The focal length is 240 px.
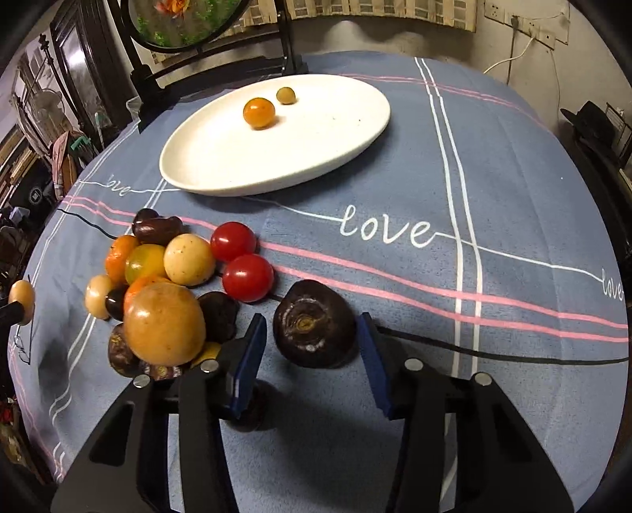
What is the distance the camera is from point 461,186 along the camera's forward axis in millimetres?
164

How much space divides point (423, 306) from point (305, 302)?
0.068m

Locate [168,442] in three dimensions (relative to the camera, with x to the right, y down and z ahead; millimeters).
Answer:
(-94, 120, 101)

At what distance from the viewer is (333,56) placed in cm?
38.4

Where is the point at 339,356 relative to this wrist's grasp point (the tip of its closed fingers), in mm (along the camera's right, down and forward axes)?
(12, 12, -17)

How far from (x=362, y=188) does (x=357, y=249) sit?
0.185 feet

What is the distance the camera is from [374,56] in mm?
352

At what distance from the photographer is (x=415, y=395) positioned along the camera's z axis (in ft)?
0.204

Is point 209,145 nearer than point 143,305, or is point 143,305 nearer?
point 143,305

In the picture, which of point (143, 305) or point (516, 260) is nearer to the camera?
point (143, 305)

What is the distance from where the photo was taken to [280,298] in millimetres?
148

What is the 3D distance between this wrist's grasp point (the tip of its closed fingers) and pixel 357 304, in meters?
0.027

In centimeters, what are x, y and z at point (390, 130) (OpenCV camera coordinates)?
(7.9, -12.9, 21.3)

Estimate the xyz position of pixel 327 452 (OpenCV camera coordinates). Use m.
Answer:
(0.007, 0.101, 0.096)

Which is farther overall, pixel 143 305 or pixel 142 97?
pixel 142 97

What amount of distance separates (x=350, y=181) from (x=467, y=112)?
0.200 meters

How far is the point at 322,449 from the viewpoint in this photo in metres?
0.098

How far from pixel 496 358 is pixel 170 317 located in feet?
0.564

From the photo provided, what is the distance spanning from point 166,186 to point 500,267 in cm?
32.8

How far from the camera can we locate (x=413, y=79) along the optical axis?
10.60 inches

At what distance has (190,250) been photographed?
0.144m

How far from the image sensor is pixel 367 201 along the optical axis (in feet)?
0.572

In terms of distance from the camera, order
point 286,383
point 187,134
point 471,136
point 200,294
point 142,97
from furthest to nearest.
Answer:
point 142,97 → point 187,134 → point 471,136 → point 200,294 → point 286,383

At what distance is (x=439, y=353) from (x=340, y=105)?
27.8 centimetres

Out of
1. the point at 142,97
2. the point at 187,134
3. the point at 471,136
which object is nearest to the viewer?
the point at 471,136

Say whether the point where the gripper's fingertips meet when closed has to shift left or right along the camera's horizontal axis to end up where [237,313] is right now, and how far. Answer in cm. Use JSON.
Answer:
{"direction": "left", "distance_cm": 4.9}

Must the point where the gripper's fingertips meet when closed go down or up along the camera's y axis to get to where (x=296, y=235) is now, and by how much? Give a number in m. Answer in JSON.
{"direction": "up", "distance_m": 0.052}
